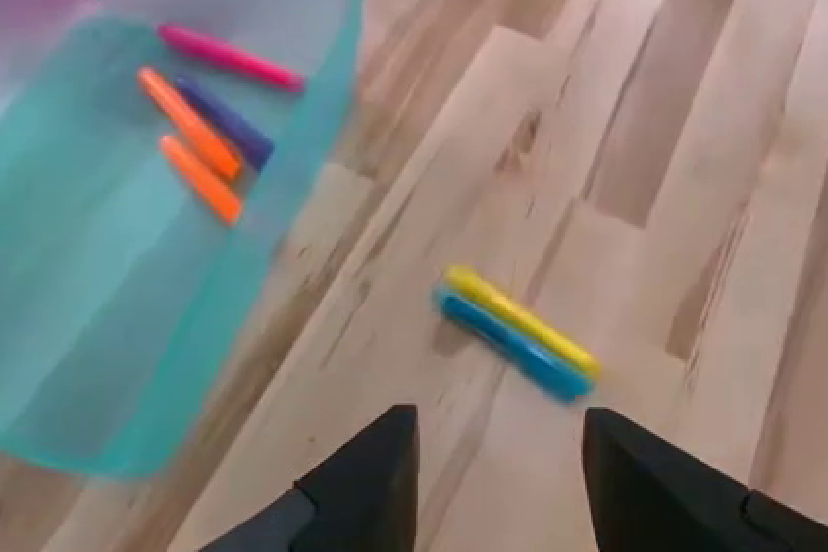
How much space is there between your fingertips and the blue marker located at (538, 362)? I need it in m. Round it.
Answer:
0.19 metres
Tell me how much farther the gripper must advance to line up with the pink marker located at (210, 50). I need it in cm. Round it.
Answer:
29 centimetres
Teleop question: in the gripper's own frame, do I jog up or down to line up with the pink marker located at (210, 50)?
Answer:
Up
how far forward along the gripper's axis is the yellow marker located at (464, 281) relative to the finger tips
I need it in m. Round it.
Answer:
0.21 metres
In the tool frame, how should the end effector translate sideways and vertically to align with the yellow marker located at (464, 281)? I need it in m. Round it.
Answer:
0.01 metres left / 0.03 metres down
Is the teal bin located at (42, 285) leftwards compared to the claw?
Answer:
Yep
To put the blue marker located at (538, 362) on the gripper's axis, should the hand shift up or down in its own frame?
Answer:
Down
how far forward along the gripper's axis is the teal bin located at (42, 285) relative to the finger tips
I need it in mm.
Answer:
190 millimetres
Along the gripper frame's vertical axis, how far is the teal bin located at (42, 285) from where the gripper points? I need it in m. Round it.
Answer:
0.03 metres down
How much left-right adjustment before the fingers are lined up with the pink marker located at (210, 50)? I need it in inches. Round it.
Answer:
6 inches left
